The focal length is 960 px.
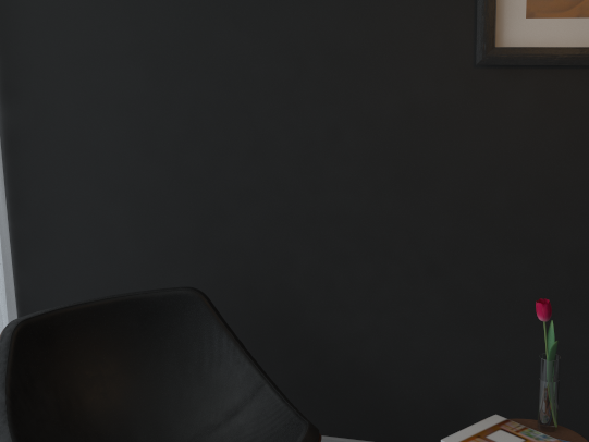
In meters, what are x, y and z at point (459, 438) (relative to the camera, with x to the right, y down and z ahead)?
(0.42, 0.55, 2.43)

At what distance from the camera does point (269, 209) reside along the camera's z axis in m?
3.08

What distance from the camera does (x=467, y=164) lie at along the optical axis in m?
2.85

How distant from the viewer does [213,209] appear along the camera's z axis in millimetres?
3135

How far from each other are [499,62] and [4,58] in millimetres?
1638

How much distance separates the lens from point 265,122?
3.01 metres

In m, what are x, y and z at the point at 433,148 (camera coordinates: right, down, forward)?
(0.42, -0.22, 2.87)

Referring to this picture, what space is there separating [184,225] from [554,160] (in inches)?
47.5

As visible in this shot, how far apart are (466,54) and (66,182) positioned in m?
1.41

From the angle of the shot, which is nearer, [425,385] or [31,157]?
[425,385]

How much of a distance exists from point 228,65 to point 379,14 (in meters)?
0.51

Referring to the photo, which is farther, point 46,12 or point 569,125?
point 46,12

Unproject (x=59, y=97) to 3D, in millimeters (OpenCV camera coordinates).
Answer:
(-781, -411, 3209)

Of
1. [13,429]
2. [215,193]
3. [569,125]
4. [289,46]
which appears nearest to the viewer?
[13,429]

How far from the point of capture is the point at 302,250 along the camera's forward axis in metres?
3.08

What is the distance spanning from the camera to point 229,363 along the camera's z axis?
284 cm

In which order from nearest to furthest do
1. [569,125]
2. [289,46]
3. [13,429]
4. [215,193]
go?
[13,429] → [569,125] → [289,46] → [215,193]

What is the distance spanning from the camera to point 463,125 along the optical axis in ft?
9.26

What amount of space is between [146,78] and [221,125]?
291 millimetres

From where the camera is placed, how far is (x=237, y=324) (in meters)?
3.21

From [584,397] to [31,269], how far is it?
75.2 inches

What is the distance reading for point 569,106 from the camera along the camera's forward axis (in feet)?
8.92
